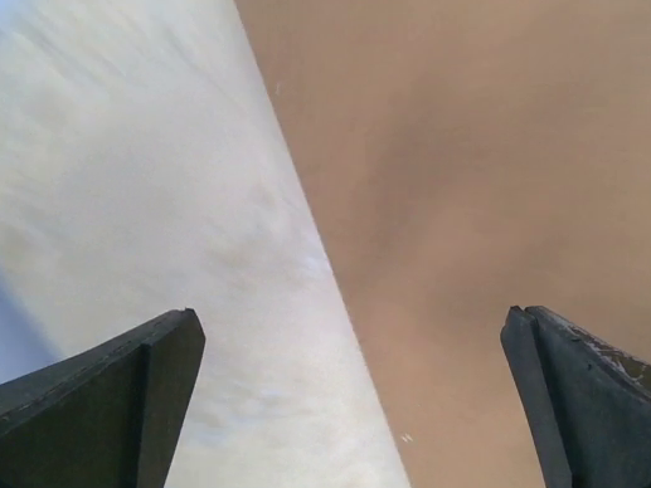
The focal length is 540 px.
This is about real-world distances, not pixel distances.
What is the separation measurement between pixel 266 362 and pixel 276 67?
0.189m

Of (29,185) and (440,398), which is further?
(29,185)

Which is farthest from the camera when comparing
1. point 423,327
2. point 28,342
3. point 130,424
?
point 28,342

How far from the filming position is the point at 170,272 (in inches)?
14.97

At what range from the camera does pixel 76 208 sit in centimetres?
40.2

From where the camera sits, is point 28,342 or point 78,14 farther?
point 28,342

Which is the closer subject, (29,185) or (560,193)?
(560,193)

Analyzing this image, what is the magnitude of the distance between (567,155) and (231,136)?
0.206 metres

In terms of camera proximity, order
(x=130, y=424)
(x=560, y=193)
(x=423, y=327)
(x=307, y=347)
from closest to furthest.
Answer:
(x=130, y=424), (x=560, y=193), (x=423, y=327), (x=307, y=347)

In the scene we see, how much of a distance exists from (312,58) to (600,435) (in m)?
0.282

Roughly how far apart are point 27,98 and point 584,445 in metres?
0.429

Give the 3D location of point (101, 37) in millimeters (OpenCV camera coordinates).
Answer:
(-151, -141, 380)

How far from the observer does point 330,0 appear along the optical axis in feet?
1.051

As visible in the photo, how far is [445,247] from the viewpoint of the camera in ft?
1.019

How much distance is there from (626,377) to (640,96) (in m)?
0.230

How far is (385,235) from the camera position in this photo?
0.323m

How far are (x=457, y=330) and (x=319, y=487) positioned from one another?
0.468 ft

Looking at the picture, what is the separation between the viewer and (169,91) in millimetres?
366

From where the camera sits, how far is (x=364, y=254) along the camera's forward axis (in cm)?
33.0

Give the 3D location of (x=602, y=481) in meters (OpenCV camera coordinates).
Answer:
(0.051, 0.043, 0.094)

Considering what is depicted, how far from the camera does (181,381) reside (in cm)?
14.3

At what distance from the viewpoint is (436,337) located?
31.8 cm

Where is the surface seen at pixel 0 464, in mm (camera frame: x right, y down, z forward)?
(-44, 30, 79)
